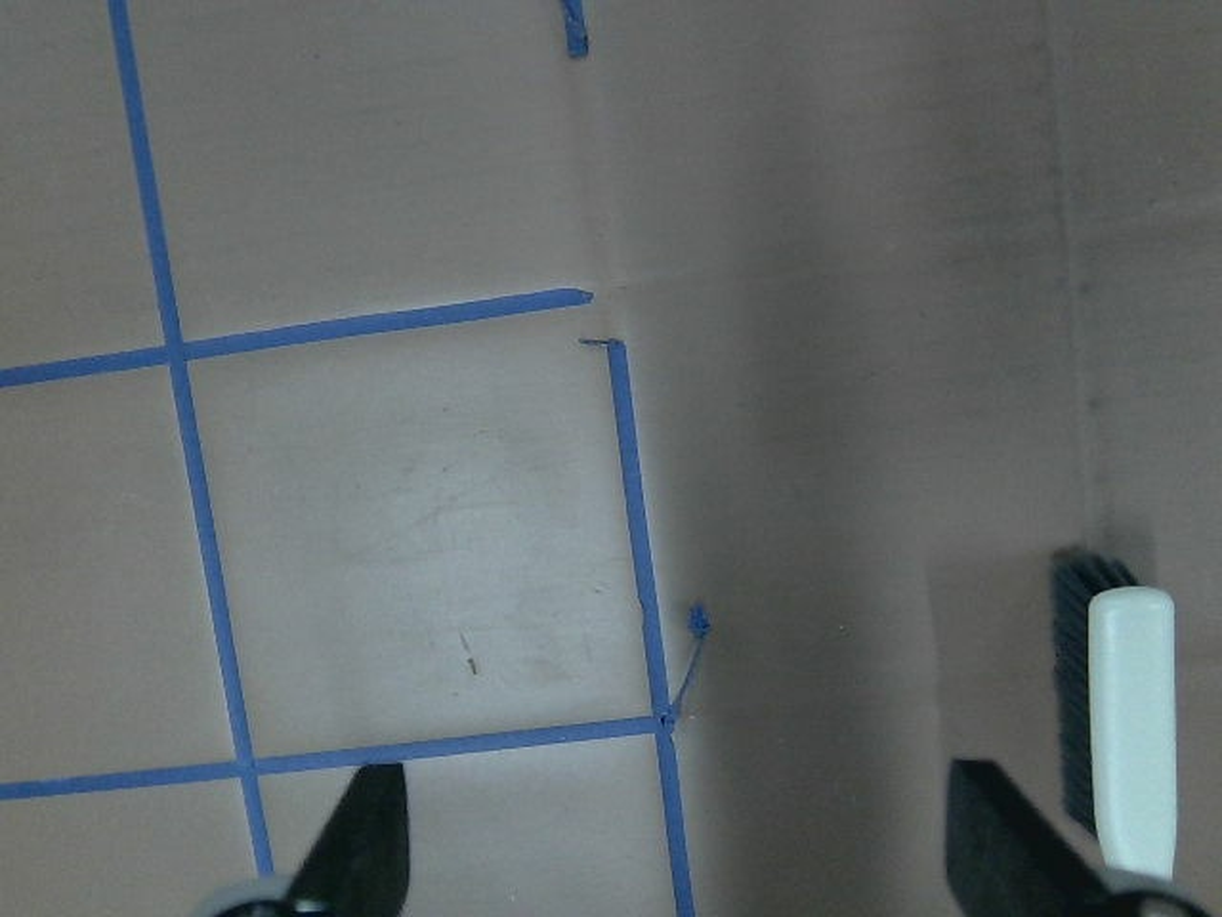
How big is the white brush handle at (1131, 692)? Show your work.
Actual size ≈ 14.2 cm
Edge pixels: (1130, 587), (1135, 871)
Size in pixels = sqrt((1135 - 1130)^2 + (871 - 587)^2) = 284 px
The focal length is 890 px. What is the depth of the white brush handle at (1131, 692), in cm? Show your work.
Distance = focal length * actual size / size in pixels = 890 * 14.2 / 284 = 44.5 cm
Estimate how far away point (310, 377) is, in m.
0.484
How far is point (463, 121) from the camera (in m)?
0.467
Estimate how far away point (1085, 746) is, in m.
0.471
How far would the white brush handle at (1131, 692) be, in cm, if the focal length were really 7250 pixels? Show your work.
Distance = focal length * actual size / size in pixels = 7250 * 14.2 / 284 = 362.5 cm
